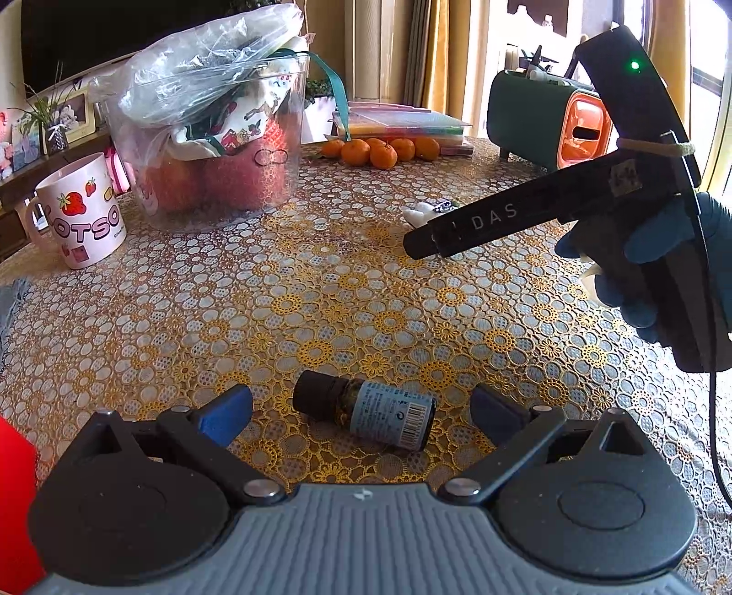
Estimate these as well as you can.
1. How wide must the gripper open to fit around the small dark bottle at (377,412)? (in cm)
Looks like 2.3 cm.
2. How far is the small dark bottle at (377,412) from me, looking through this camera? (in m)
I'd estimate 0.130 m.
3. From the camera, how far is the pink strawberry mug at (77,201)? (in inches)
Depth: 8.4 in.
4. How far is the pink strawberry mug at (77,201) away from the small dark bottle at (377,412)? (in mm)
They're about 299 mm apart.
